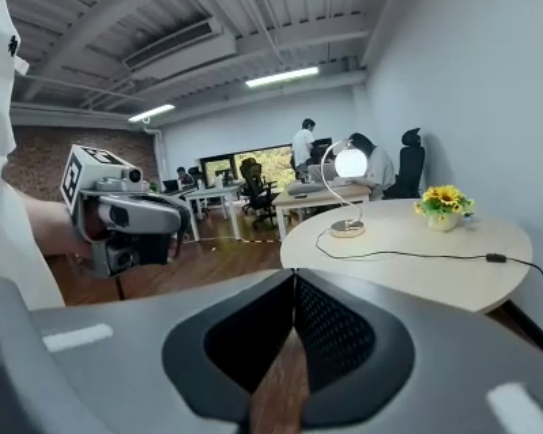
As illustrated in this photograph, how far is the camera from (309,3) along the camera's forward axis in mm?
1539

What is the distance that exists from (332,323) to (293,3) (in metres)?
2.859

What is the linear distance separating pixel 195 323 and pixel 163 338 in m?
0.011

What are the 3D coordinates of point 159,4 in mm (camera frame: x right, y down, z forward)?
(-1275, -2043, 1290)

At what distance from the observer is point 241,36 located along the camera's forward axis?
216.6 cm

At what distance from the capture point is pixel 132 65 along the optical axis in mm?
1972

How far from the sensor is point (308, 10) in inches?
65.81

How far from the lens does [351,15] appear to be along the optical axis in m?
1.756

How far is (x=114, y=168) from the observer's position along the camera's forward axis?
9.68 inches

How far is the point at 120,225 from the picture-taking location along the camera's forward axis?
7.93 inches

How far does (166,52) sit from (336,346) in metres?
3.039

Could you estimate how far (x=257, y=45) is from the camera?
2223 millimetres

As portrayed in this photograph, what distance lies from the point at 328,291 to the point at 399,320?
0.100 feet

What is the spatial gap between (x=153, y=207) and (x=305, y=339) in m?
0.180

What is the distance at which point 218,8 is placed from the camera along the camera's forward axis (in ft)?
5.017

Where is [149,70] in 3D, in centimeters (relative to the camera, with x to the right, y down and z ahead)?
(-175.8, -186.2, 215.5)

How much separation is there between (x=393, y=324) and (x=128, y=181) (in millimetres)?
317

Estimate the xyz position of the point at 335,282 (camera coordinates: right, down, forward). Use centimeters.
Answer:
(2.8, 3.1, 9.2)
